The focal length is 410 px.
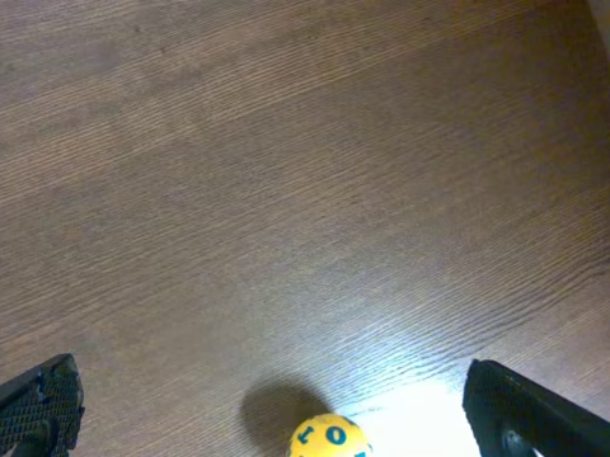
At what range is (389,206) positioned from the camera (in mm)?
370

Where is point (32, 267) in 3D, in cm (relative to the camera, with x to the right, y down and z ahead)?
(-19.7, 2.8, 28.4)

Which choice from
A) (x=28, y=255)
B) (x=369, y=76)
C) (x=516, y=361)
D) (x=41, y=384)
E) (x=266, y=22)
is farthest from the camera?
(x=516, y=361)

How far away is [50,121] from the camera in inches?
11.52

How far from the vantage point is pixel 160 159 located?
12.38 inches

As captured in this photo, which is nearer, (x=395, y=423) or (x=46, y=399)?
(x=46, y=399)

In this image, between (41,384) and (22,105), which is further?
(22,105)

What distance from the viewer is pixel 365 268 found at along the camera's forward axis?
35.9 centimetres

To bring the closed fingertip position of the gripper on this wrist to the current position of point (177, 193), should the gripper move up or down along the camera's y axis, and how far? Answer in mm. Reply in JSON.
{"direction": "up", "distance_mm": 62}

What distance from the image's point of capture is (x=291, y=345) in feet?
1.103

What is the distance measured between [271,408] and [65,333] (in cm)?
16.7

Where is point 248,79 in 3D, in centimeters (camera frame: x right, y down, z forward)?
(-4.7, -12.4, 33.9)

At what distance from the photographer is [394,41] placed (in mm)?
381

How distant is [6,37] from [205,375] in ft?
0.962

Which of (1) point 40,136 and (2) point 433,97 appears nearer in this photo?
(1) point 40,136

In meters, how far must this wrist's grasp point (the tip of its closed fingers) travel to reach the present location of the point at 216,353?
0.241

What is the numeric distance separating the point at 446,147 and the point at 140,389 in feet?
1.092

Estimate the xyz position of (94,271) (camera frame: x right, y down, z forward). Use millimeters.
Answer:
(-156, 32, 296)

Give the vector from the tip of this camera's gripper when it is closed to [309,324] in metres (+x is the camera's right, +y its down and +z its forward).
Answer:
(0.010, 0.045, 0.247)

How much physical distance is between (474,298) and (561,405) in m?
0.339

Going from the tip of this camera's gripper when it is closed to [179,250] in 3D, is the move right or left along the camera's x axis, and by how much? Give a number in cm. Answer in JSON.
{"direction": "left", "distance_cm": 9.1}

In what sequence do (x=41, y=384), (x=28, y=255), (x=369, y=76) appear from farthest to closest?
(x=369, y=76) > (x=28, y=255) > (x=41, y=384)

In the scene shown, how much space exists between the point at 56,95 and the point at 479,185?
0.370m

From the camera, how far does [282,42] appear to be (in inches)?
13.75

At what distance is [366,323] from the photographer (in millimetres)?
357

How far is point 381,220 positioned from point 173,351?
0.204 m

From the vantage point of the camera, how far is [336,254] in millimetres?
352
